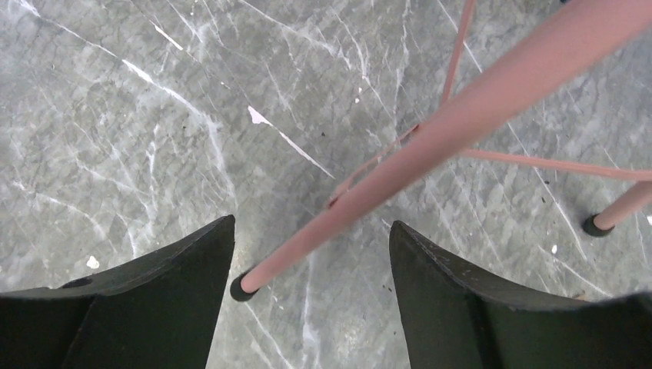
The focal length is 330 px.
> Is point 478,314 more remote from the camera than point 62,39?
no
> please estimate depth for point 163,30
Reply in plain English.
It's 11.5 inches away.
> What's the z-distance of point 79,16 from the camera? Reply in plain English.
Looks like 11.3 inches.
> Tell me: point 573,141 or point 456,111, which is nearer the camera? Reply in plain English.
Point 456,111 is closest.
